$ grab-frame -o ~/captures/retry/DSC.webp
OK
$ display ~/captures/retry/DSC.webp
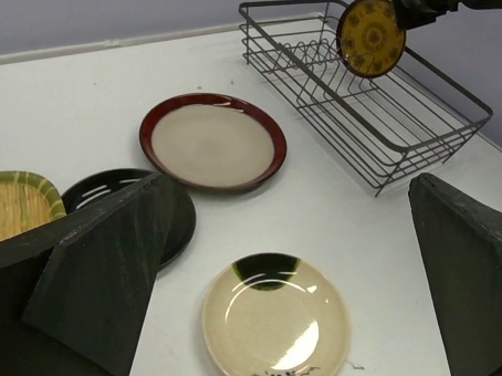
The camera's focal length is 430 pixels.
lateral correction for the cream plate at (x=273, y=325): left
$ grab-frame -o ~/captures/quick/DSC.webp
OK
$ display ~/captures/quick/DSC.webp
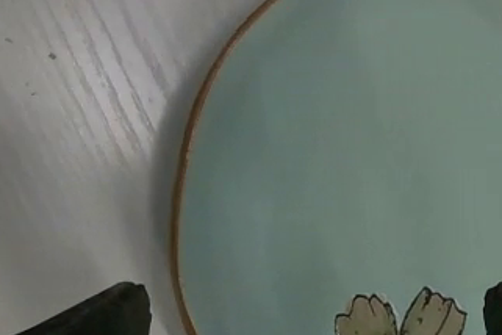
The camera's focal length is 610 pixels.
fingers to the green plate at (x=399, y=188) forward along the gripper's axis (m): 0.074
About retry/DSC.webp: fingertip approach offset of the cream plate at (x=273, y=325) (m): 0.042
